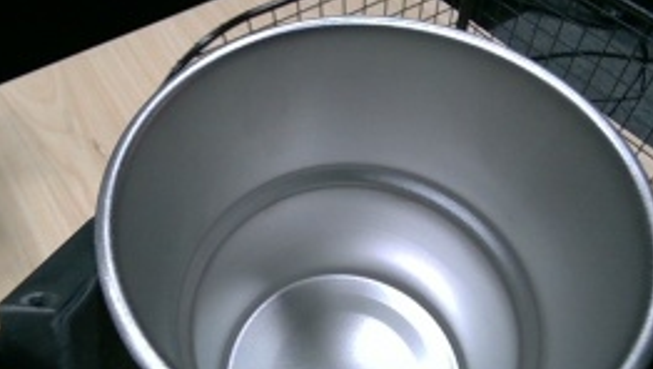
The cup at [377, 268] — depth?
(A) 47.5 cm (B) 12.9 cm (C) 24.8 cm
B
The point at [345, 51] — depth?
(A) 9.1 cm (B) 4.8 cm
A
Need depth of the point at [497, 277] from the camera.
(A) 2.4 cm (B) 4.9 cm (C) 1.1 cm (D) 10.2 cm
D
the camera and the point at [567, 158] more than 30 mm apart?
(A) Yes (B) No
A
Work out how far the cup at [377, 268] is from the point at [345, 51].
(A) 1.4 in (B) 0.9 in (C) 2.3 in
C
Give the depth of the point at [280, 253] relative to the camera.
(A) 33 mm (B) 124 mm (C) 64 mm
B
